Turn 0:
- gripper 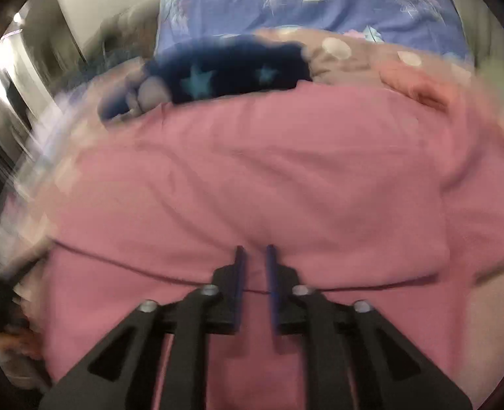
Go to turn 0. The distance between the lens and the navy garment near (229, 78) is 23 centimeters.
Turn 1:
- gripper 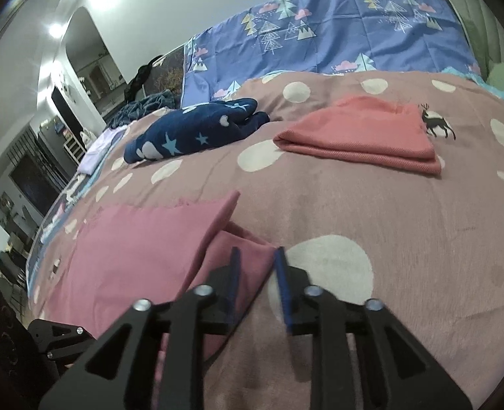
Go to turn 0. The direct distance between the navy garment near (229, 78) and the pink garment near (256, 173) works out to 17 centimeters.
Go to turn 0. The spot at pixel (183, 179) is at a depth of 16 centimeters.
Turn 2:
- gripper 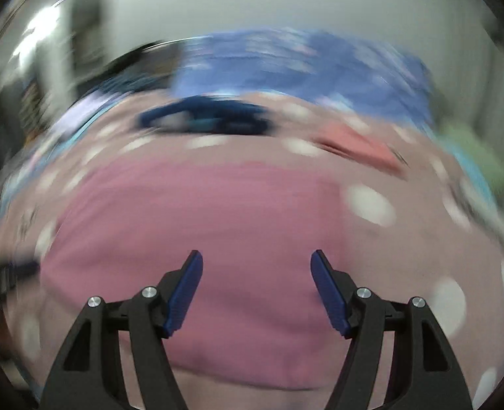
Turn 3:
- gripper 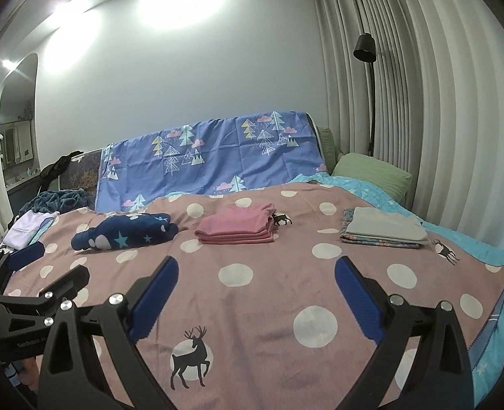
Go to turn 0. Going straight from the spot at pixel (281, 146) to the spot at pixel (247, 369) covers 15 centimeters.
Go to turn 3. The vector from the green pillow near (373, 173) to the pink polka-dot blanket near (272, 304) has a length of 89 centimeters.
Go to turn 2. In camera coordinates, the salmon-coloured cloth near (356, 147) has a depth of 37 centimeters.
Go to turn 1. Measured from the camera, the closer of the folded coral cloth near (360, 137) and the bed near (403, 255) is the bed.
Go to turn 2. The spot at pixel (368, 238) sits 21 centimeters from the camera.
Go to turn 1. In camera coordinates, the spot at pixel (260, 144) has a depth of 27 centimeters.
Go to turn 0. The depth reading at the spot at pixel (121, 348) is 5 centimeters.
